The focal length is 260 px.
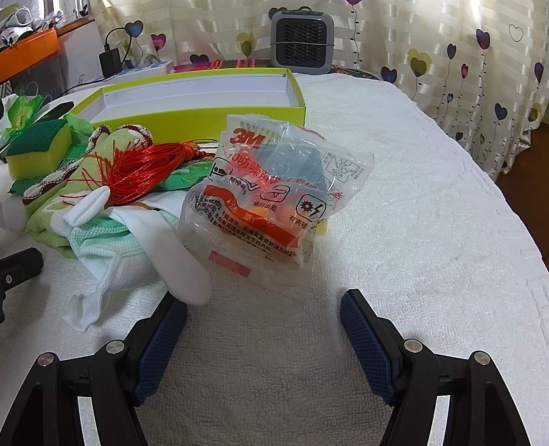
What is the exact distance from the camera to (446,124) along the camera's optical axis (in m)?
0.642

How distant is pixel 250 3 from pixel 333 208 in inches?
23.24

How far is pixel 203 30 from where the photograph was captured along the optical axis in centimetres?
46.6

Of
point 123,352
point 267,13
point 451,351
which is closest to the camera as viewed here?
point 123,352

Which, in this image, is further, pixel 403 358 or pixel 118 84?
pixel 118 84

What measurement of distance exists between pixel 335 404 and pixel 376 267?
0.249 feet

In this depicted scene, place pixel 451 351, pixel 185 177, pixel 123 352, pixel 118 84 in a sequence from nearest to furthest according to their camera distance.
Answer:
pixel 123 352
pixel 451 351
pixel 185 177
pixel 118 84

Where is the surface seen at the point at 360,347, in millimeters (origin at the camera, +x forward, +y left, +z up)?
(89, -34, -48)

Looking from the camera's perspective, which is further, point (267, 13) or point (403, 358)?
point (267, 13)

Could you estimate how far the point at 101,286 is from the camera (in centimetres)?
8.8

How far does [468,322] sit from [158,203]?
182 millimetres

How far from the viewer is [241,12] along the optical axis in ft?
1.475

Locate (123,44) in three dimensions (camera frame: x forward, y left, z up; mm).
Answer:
(442, 359, 438)

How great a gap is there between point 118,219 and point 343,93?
0.342 metres

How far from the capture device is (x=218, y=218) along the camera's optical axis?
0.109 meters

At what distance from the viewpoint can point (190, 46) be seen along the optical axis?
0.498m

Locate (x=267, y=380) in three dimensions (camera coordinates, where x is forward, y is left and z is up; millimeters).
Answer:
(93, 2, -64)

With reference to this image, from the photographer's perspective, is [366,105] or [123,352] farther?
[366,105]

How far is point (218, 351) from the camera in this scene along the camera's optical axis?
0.100 metres

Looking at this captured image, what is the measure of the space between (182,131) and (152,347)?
0.616 ft

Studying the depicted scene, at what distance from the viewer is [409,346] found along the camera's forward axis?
70mm

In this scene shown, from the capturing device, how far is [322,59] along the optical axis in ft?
1.341

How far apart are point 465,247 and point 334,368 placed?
0.125 m
